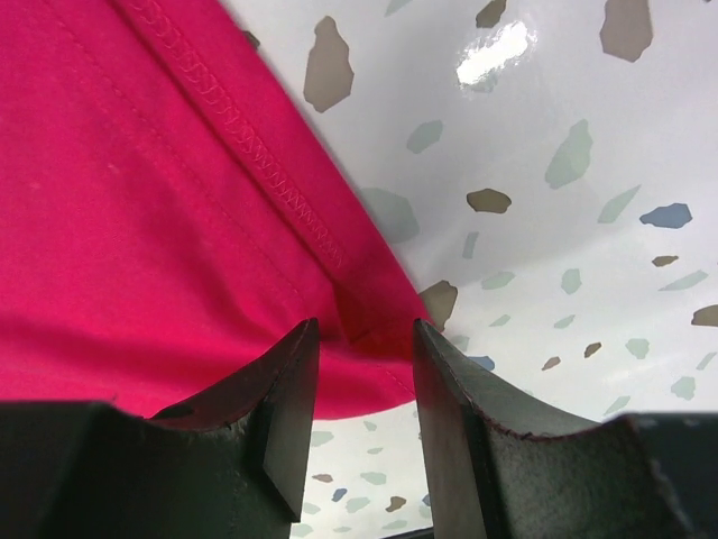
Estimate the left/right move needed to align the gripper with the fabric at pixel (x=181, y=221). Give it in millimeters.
left 57 mm
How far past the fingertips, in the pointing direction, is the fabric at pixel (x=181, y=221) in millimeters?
approx. 20 mm
